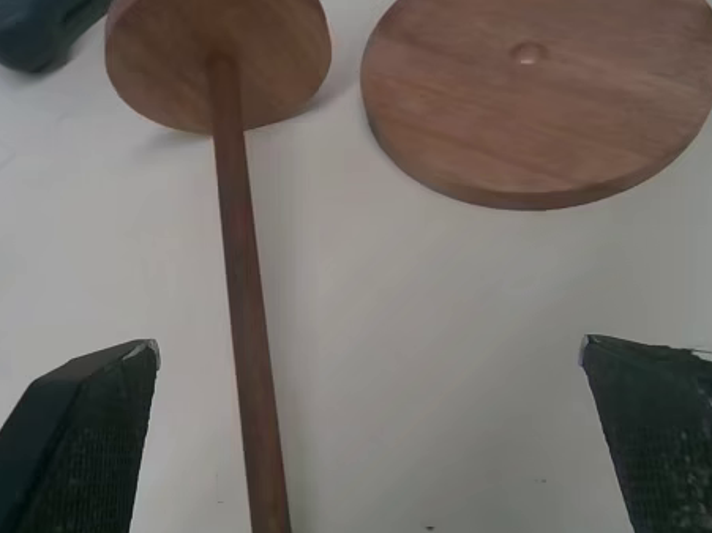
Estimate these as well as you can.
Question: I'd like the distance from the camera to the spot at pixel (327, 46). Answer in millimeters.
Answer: ~251 millimeters

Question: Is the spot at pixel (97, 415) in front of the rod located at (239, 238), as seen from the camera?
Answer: yes

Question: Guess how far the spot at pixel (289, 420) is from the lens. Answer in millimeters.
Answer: ~211 millimeters

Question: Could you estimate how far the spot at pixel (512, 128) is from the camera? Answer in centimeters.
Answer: ~24.5 centimeters

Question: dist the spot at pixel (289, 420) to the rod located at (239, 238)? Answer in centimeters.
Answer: ~6.6 centimeters

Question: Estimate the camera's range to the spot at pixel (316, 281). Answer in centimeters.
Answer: ~23.7 centimeters

